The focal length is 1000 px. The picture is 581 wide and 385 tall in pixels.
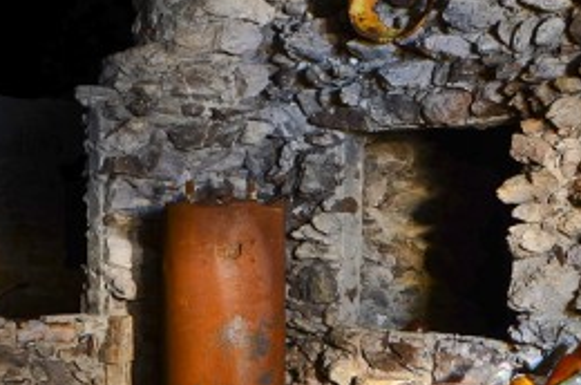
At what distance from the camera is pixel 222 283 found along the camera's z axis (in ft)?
15.1

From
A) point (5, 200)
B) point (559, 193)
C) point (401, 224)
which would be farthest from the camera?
point (5, 200)

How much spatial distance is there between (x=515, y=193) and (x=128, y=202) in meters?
1.93

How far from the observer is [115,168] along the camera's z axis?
16.8 ft

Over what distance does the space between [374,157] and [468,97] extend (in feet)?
3.71

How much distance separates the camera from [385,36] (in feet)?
15.9

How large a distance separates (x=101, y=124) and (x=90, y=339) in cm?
111

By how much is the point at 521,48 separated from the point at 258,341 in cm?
173

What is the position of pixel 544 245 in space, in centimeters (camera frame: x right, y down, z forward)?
(108, 23, 444)

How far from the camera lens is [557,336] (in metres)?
4.37

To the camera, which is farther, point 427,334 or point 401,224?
point 401,224

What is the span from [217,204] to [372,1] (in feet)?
4.04

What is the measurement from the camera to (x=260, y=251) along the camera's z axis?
4659mm

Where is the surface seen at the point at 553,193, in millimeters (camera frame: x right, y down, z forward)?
(1110, 12, 4434)

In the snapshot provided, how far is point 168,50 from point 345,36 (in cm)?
90

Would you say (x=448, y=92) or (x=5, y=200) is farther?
(x=5, y=200)

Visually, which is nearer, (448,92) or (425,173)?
(448,92)

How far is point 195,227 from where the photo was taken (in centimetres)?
461

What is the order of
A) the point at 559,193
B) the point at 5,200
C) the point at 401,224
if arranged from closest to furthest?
the point at 559,193 < the point at 401,224 < the point at 5,200

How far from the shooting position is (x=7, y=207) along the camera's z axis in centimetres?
877

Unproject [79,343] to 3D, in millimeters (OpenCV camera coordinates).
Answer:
(-1072, 765, 4963)

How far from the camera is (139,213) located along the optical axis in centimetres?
515

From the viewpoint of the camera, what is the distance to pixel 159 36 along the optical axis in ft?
17.0
